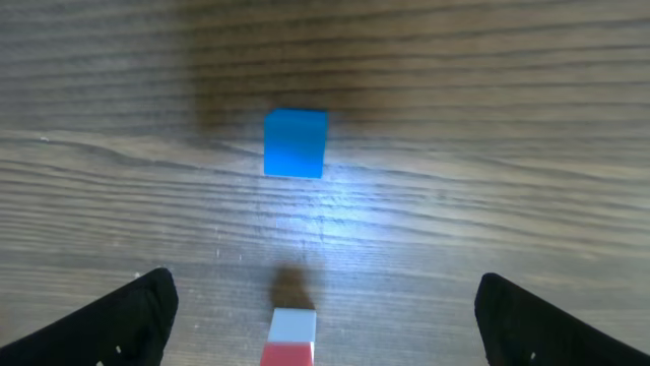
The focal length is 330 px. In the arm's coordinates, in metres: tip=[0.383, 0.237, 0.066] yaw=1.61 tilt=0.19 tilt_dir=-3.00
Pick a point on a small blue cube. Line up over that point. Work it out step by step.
Small blue cube: at (296, 144)
Spot straight below the gripper: (329, 196)
Gap right in the picture ≈ -0.015 m
Gap up in the picture ≈ 0.032 m
Picture right, in the arm's axes = (cos(yaw), sin(yaw)) = (cos(1.61), sin(1.61)) = (-0.039, 0.999)
Picture up, in the arm's axes = (-sin(yaw), cos(yaw)) = (-0.999, -0.039)
Move = gap right * picture right + gap up * picture up = -0.015 * (-0.039, 0.999) + 0.032 * (-0.999, -0.039) = (-0.031, -0.016) m
Target = tip + move = (0.383, 0.237) + (-0.031, -0.016) = (0.352, 0.221) m
Distance to move = sqrt((-0.031)^2 + (-0.016)^2) = 0.035 m
Lined up to begin with (within 0.02 m)? 0.035 >= 0.02, so no
